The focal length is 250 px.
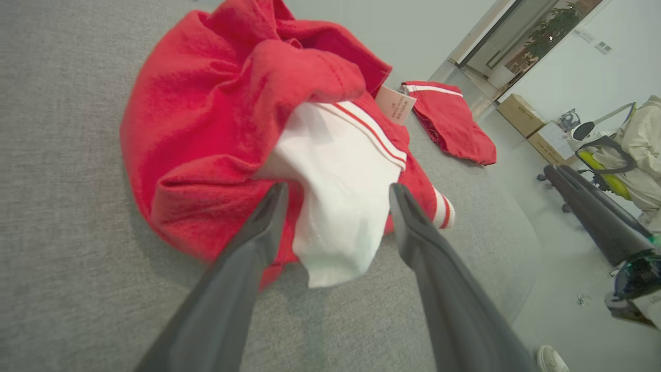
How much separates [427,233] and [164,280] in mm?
112

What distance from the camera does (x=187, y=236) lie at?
0.296 ft

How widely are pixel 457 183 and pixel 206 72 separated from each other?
0.33 metres

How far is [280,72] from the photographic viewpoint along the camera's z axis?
97 millimetres

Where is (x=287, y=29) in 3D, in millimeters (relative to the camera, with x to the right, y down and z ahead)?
(-23, -81, 138)

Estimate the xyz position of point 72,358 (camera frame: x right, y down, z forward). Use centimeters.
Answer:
(-9.1, 6.5, 8.1)

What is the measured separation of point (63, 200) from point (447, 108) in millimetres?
460

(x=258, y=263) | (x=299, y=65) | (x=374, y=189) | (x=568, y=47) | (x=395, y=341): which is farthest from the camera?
(x=568, y=47)

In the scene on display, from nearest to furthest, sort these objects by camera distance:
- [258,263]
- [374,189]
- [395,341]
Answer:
[258,263], [374,189], [395,341]

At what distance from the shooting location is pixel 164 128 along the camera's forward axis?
3.90 inches

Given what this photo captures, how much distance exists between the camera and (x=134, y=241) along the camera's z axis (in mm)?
110

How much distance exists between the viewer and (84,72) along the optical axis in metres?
0.14

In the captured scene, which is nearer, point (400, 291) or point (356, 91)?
point (356, 91)

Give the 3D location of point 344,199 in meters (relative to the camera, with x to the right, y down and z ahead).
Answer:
(0.007, 0.010, 0.112)

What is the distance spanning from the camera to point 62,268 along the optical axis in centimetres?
9.2

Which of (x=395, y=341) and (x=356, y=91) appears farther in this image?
(x=395, y=341)

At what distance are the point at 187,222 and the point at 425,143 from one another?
0.33 metres

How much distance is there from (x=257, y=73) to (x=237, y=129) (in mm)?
25

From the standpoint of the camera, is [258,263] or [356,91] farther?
[356,91]

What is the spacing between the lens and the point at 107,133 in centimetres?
13.0

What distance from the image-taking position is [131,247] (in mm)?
109

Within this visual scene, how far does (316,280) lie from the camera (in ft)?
0.36

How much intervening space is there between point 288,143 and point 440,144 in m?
0.33
